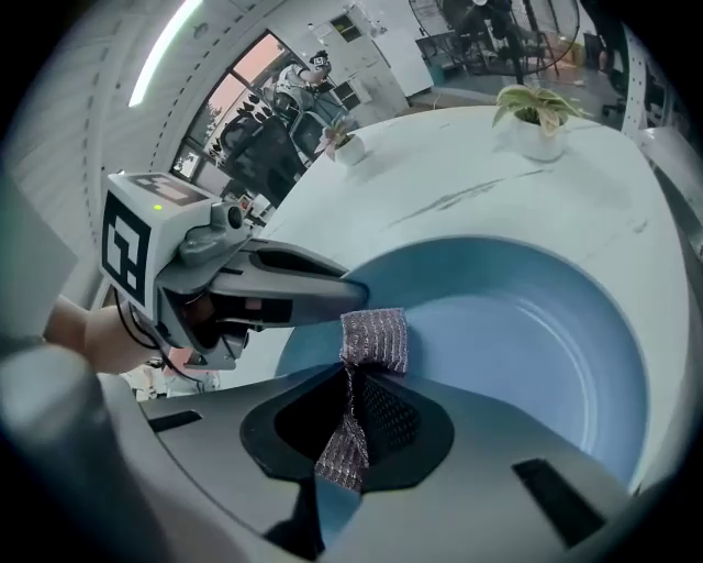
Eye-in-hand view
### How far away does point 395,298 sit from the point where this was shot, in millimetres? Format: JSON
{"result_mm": 126}

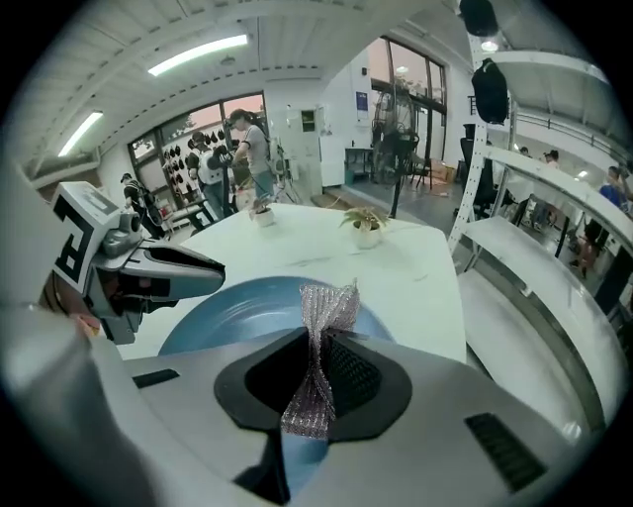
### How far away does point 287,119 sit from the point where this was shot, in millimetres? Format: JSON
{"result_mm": 2067}

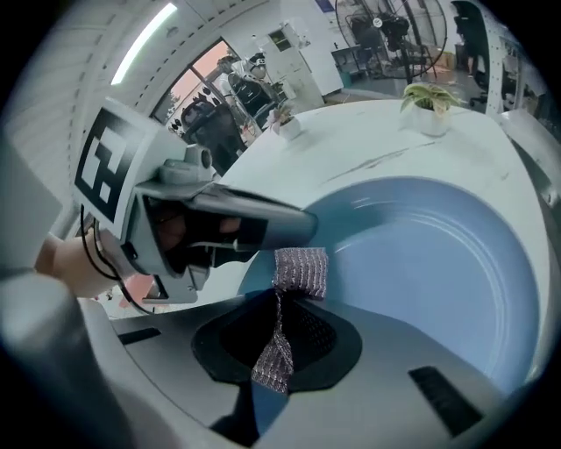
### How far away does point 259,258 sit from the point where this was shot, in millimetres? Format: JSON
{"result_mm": 124}

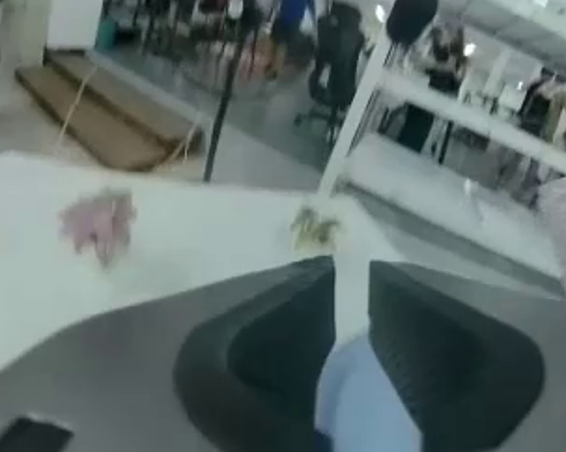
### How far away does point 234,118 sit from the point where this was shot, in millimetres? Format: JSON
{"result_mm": 2196}

